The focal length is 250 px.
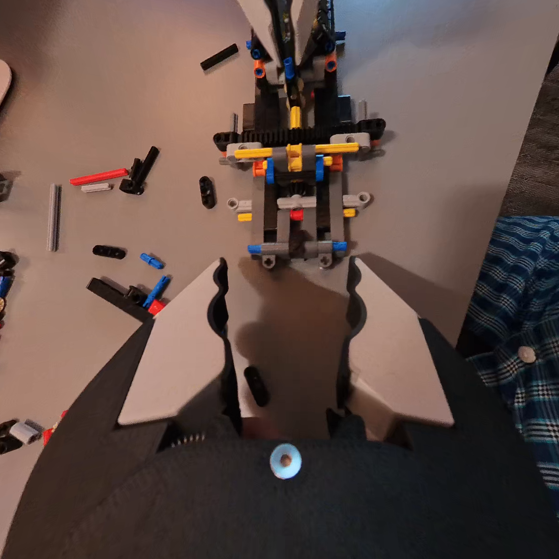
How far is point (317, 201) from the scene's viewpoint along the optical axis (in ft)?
0.507

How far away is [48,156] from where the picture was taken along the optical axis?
21.8 centimetres

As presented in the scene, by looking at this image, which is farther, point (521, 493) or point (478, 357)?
point (478, 357)

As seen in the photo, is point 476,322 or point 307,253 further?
point 476,322

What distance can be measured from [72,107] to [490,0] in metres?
0.324

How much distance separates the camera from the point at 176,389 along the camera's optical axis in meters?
0.067

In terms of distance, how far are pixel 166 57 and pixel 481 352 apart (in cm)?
34.3

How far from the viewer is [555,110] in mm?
880

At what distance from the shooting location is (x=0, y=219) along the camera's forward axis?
8.40 inches

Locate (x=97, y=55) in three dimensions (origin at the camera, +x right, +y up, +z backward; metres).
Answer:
(-0.158, 0.196, -0.232)

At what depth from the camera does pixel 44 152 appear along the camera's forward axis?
0.220 meters

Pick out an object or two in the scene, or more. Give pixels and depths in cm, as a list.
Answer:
- black toothed rack (289, 135): 15.6 cm
- black liftarm (109, 252): 18.1 cm
- black connector (139, 174): 19.0 cm
- short grey axle (96, 188): 19.6 cm

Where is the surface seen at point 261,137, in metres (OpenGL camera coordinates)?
(-0.010, 0.088, -0.160)

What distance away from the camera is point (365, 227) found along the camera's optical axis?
0.154 metres

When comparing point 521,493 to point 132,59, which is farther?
point 132,59

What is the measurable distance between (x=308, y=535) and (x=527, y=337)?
7.43 inches

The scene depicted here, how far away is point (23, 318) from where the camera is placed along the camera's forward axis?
0.188 m
